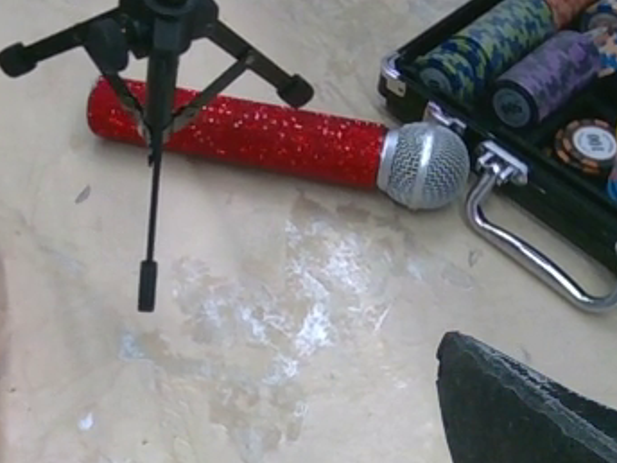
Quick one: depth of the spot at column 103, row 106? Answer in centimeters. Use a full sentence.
In this image, the depth of the spot at column 103, row 106 is roughly 47.5 centimeters.
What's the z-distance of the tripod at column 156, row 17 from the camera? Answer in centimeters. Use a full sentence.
The camera sees the tripod at column 156, row 17 at a depth of 31.5 centimeters.
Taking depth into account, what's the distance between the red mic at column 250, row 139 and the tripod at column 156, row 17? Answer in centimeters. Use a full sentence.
From the red mic at column 250, row 139 to the tripod at column 156, row 17 it is 15.8 centimeters.
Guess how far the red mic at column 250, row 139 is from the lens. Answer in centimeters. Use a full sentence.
From the viewpoint of this photo, the red mic at column 250, row 139 is 46.8 centimeters away.
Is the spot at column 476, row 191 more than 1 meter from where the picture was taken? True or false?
False
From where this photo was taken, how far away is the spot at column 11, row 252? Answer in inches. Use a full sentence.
The distance between the lens and the spot at column 11, row 252 is 17.5 inches.
